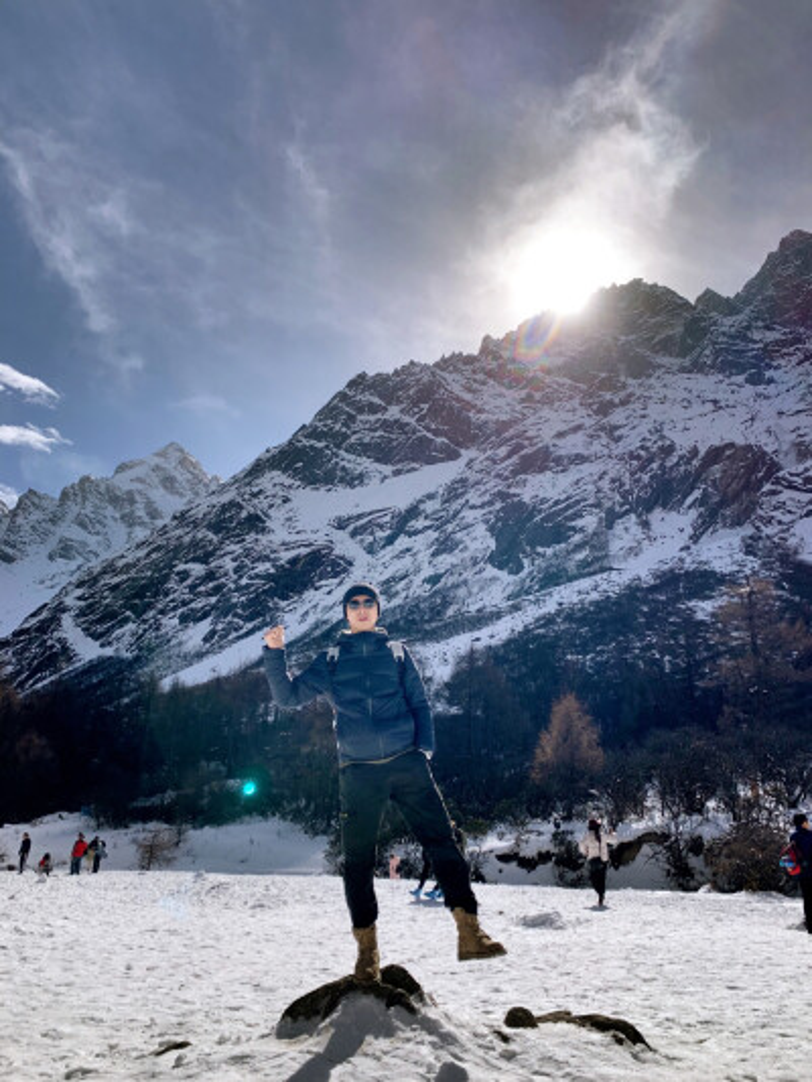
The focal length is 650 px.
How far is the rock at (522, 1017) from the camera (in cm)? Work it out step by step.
Edge pixels: (503, 1020), (536, 1019)
True span ~ 12.8 cm
Span in the image = sqrt((536 - 503)**2 + (1020 - 1019)**2) = 33 px
Distance = focal length * true span / span in the image = 650 * 12.8 / 33 = 252.1 cm
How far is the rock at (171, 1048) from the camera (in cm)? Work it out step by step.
Edge pixels: (151, 1054), (191, 1043)
True span ~ 15.5 cm
Span in the image = sqrt((191 - 151)**2 + (1054 - 1043)**2) = 41 px
Distance = focal length * true span / span in the image = 650 * 15.5 / 41 = 245.7 cm
